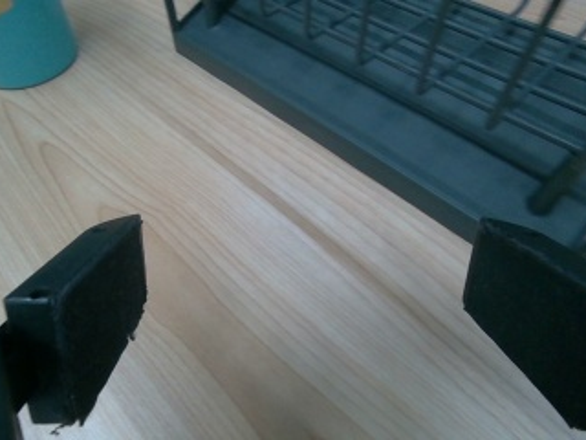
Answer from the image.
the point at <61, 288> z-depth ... 6 cm
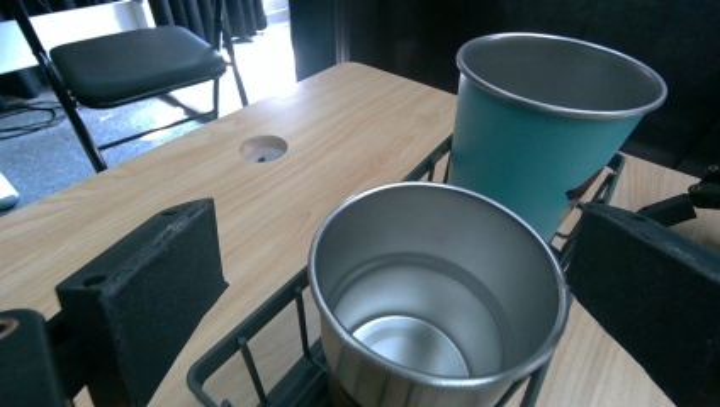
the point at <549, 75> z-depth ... 19 cm
